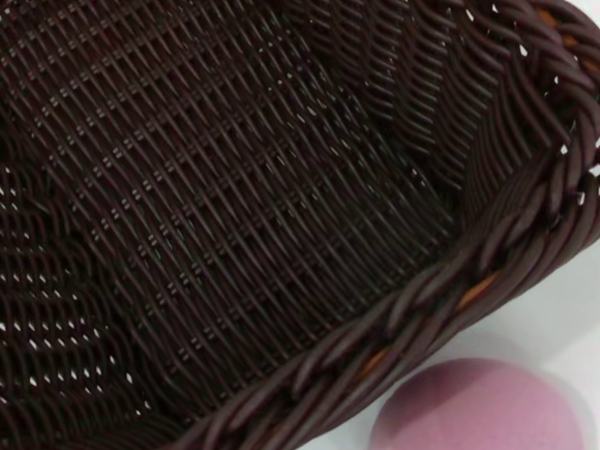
Taking depth into account, the point at column 58, row 27 and the point at column 332, row 17 are 14 cm apart.
In the depth comparison of the point at column 415, row 307 and the point at column 62, row 11, the closer one is the point at column 415, row 307.
The point at column 58, row 27 sits 30 cm from the camera.
The distance from the camera to the point at column 283, row 29 comes out to 29 cm.
